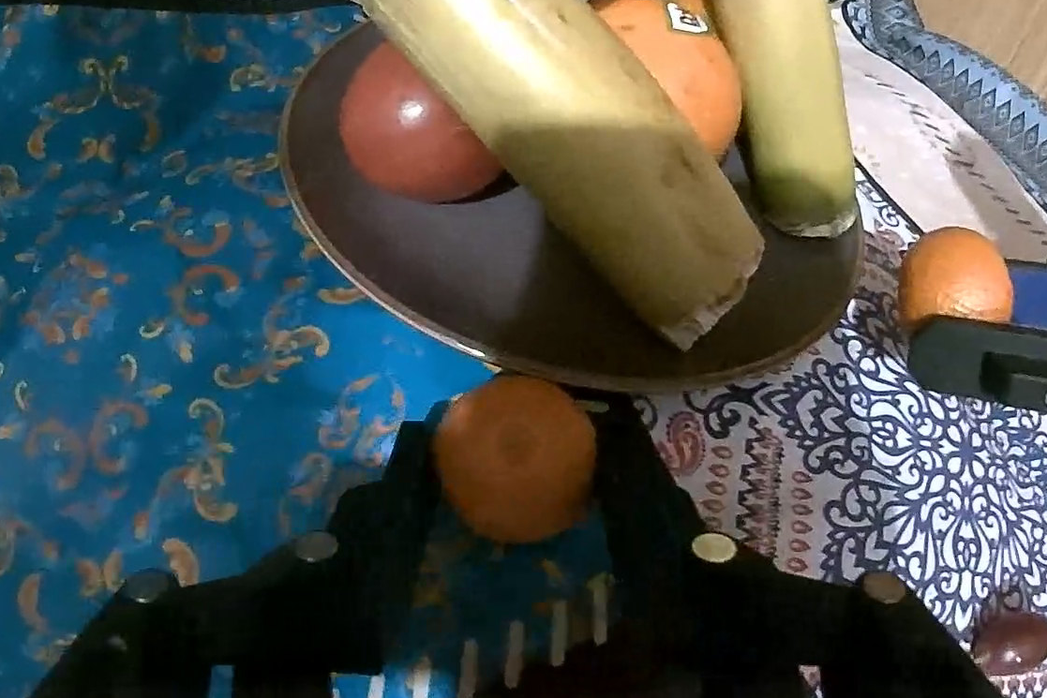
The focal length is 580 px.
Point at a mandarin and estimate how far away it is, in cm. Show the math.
Location: (514, 447)
Endpoints: (446, 499), (589, 420)
Apparent size = √((589 - 446)² + (499 - 420)²) = 163 px
Physical size ≈ 3.2 cm
Depth = focal length × physical size / apparent size = 580 × 3.2 / 163 = 11.4 cm
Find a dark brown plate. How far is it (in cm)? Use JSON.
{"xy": [487, 277], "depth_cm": 15.0}
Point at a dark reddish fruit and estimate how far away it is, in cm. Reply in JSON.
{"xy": [404, 138], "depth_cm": 13.5}
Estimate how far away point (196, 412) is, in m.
0.12
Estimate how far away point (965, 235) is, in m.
0.11
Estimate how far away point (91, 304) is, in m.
0.13
